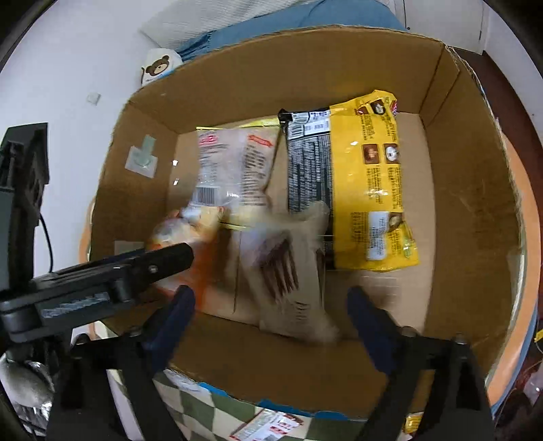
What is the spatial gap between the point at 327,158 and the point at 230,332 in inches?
6.65

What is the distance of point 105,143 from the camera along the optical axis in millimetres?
735

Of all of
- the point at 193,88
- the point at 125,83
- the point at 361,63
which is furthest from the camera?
the point at 125,83

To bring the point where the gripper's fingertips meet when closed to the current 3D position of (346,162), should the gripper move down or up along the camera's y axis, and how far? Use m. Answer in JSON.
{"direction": "up", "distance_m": 0.086}

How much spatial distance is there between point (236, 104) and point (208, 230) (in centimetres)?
13.6

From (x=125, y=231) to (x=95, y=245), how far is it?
42 millimetres

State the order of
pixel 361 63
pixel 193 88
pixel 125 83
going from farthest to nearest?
pixel 125 83, pixel 193 88, pixel 361 63

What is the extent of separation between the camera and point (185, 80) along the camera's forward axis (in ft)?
0.505

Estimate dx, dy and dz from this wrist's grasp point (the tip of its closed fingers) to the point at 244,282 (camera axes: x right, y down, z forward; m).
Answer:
(-0.027, 0.016, 0.068)

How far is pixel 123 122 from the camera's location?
158 mm

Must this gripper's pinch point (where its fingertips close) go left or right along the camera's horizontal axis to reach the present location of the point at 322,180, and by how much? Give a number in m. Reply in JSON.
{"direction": "right", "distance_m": 0.039}

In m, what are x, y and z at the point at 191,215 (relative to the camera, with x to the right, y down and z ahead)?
(-0.074, -0.012, 0.186)

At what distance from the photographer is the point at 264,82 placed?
164 millimetres

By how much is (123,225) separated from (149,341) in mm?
168

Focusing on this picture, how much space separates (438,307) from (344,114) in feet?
0.596

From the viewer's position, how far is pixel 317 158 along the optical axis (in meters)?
0.161

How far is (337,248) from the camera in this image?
15.5 centimetres

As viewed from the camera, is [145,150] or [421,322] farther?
[145,150]

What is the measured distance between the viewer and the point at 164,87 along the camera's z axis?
0.158 metres

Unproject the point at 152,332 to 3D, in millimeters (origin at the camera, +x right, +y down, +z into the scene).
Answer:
(-48, 42, 68)

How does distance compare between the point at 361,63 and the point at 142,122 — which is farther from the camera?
the point at 142,122

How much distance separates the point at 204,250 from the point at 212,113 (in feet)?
0.508

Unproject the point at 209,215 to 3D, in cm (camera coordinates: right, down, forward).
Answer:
(-5.6, -1.2, 18.7)

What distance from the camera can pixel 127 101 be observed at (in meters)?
0.154

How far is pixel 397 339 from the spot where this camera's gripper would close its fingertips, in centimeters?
8.2

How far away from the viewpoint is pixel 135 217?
197mm
